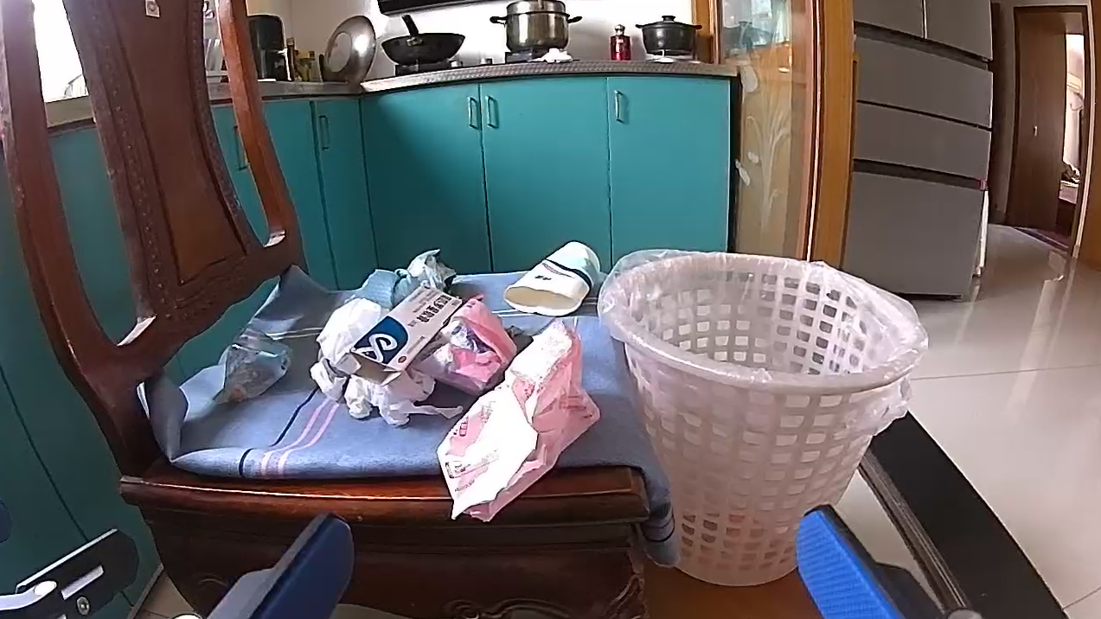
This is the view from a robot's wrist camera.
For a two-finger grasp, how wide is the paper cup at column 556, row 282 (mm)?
96 millimetres
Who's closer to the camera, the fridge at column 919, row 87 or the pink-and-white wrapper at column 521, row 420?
the pink-and-white wrapper
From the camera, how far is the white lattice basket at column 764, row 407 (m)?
0.338 metres
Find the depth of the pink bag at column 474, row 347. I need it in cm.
37.7 centimetres
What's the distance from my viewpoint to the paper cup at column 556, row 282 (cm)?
52.7 centimetres
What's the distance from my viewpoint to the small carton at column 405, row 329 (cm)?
37.3 centimetres
